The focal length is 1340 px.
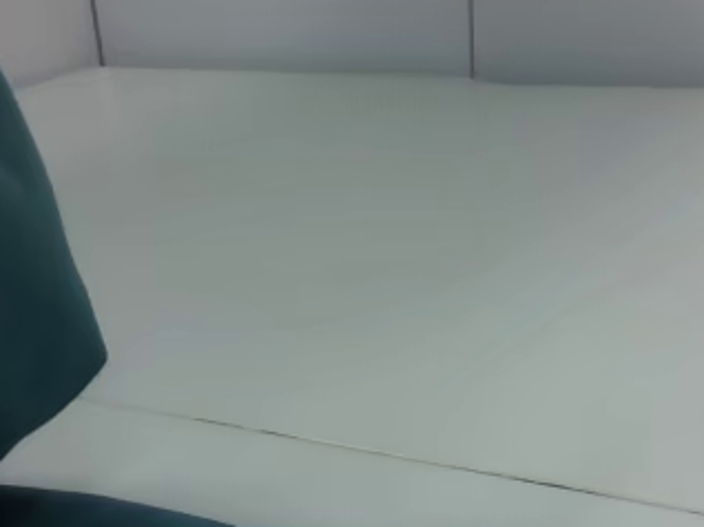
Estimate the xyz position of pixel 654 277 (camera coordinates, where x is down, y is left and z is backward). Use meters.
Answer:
(0.007, -0.145, -0.651)

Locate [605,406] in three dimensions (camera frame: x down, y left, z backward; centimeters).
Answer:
(5.6, -9.8, -52.2)

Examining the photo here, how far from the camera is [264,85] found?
1153mm

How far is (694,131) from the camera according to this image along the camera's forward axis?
0.901 meters

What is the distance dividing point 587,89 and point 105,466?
630mm

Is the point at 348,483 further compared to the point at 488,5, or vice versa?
the point at 488,5

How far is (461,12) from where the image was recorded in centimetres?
108.5

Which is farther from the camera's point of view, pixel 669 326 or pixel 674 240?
pixel 674 240

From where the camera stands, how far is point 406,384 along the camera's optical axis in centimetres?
55.6

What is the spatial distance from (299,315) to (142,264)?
132mm

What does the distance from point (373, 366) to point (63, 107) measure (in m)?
0.641

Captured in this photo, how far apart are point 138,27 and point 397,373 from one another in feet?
2.520

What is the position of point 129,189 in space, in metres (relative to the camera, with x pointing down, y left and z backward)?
(-0.049, 0.147, -0.890)

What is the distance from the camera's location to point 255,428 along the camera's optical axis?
529 millimetres

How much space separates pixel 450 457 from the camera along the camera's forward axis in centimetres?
49.2

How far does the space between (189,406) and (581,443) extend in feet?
0.539

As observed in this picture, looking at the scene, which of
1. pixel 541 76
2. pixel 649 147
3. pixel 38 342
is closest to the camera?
pixel 38 342

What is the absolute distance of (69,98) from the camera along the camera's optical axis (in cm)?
117.5

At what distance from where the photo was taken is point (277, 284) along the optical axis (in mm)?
686

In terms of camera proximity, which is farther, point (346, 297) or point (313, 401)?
point (346, 297)

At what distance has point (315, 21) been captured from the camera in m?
1.156

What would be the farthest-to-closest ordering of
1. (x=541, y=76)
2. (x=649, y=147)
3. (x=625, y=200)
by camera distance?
(x=541, y=76), (x=649, y=147), (x=625, y=200)

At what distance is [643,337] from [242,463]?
7.48 inches
